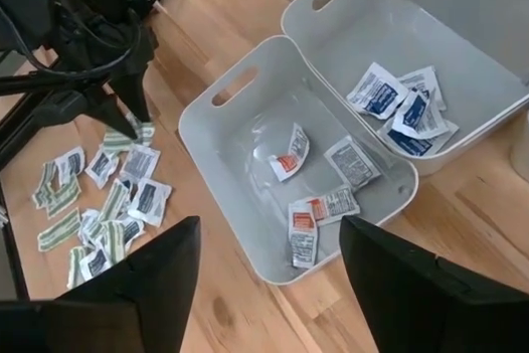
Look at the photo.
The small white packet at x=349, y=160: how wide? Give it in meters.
0.032 metres
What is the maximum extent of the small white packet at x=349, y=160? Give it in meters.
0.051 metres
